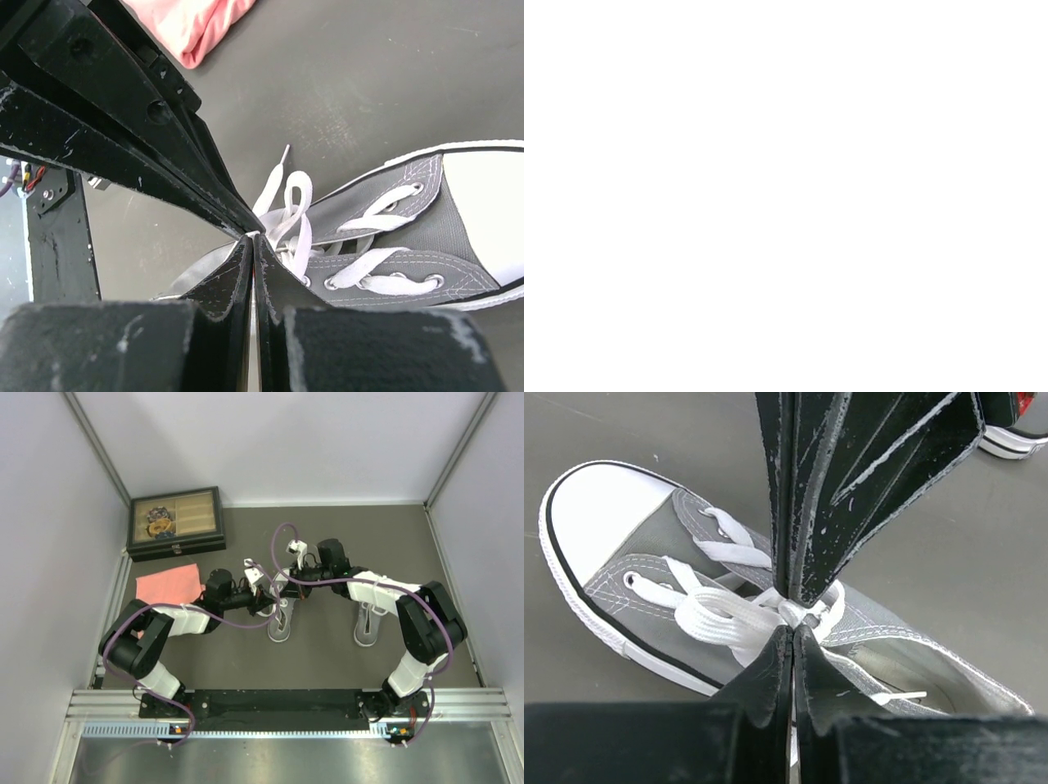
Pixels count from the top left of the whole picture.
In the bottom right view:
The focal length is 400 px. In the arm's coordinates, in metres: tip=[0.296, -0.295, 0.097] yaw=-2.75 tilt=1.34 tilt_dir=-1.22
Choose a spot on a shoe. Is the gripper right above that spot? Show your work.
Shoe: at (612, 532)
Where the gripper would land: (793, 635)
Error right in the image ≈ -0.085 m
Error up in the image ≈ 0.060 m
Image right, in the arm's axes = (cos(yaw), sin(yaw)) = (cos(-2.75), sin(-2.75)) = (-0.924, -0.382)
Image up, in the arm's axes = (-sin(yaw), cos(yaw)) = (0.382, -0.924)
Move = error right × image right + error up × image up = -0.085 × (-0.924, -0.382) + 0.060 × (0.382, -0.924) = (0.101, -0.023) m
New position = tip + move = (0.296, -0.295) + (0.101, -0.023) = (0.397, -0.318) m
Length of the move = √(0.101² + (-0.023)²) = 0.104 m
Lined up (within 0.02 m)? 0.104 ≥ 0.02, so no
